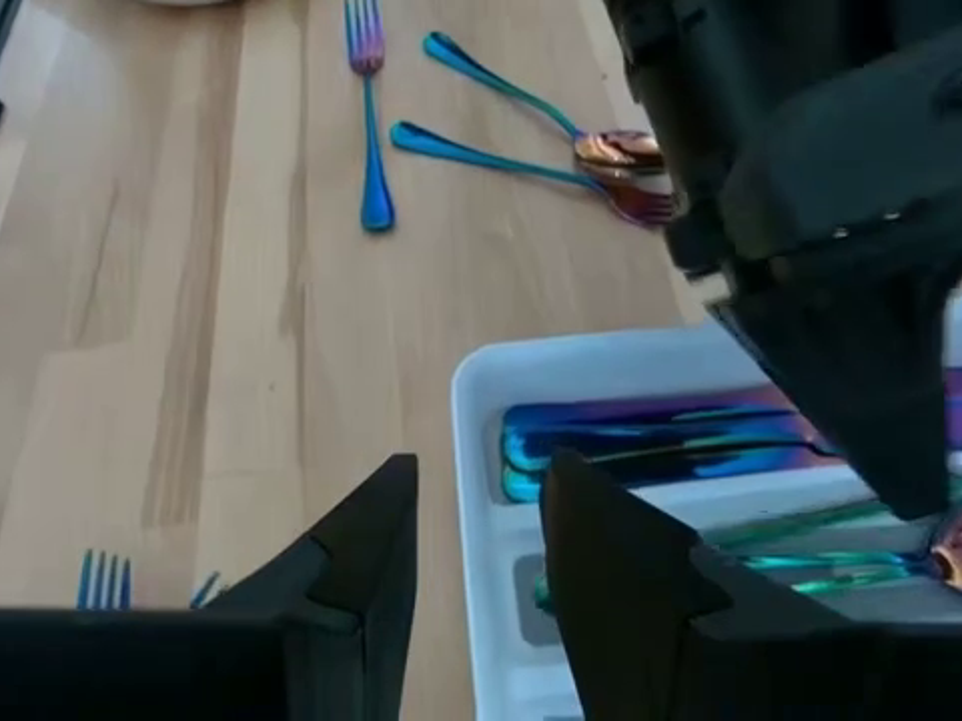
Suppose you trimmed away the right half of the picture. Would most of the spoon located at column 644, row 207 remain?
No
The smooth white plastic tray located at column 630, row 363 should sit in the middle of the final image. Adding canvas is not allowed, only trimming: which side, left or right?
Left
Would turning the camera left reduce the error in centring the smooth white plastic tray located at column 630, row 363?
No
